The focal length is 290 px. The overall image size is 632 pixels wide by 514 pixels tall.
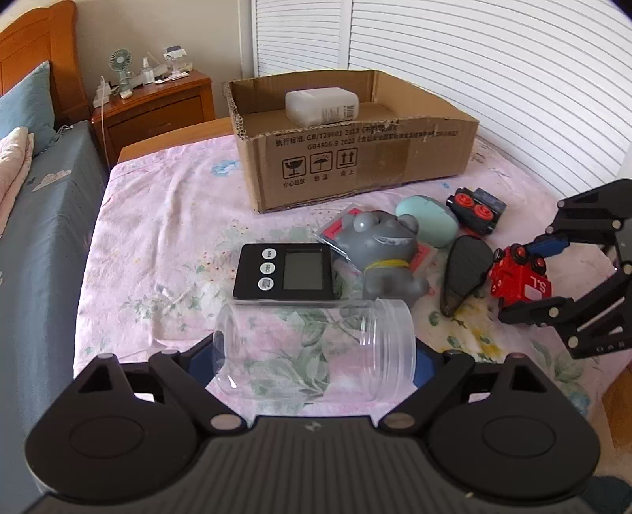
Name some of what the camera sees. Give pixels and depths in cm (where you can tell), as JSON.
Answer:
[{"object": "grey toy animal", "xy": [385, 253], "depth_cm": 17.6}, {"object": "clear plastic jar", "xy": [313, 349]}, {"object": "open cardboard box", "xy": [355, 157], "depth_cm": 24.9}, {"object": "black timer", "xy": [286, 272], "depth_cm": 20.9}, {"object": "white bottle", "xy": [322, 106], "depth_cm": 33.5}]

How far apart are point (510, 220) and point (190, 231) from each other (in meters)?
0.33

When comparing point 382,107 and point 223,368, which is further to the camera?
point 382,107

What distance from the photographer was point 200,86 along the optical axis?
2.934 ft

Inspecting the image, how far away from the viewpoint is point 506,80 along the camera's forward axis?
15.11 inches

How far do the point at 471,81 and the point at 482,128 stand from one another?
0.10m

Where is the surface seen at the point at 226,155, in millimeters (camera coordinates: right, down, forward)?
(-106, -136, 335)

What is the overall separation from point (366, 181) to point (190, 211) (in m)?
0.17

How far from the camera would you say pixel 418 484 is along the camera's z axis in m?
0.04

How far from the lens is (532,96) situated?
356 millimetres

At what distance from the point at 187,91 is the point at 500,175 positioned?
3.418 ft

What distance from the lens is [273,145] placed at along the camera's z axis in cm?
21.3

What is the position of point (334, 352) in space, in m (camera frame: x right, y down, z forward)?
(0.009, 0.037, 0.122)

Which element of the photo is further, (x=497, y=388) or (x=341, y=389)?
(x=341, y=389)

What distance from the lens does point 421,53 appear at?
510 mm

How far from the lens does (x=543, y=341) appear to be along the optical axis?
0.571ft

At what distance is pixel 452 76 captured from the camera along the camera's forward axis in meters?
0.48

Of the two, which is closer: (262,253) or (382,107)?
(262,253)
